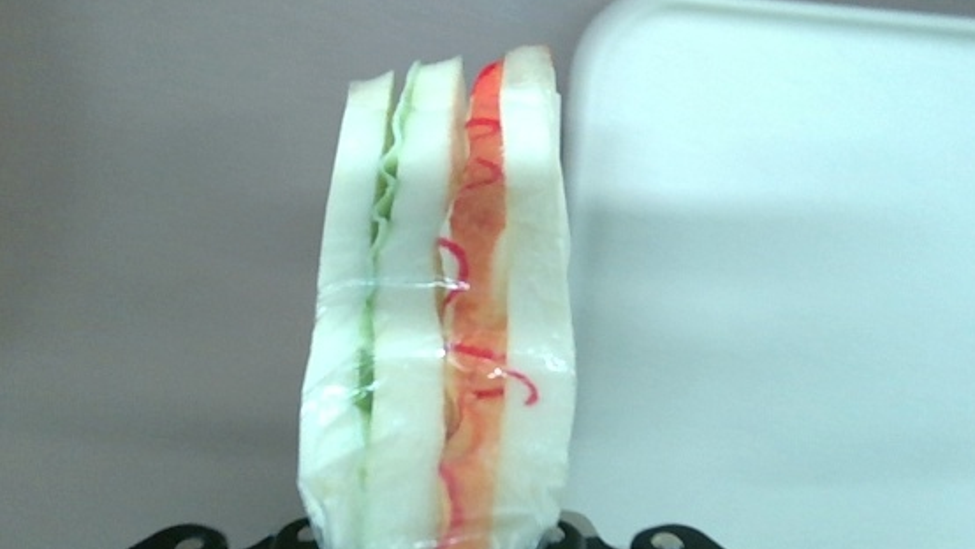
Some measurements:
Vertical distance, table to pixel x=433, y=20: 0 mm
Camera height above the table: 284 mm
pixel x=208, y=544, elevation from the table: 187 mm
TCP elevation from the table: 138 mm
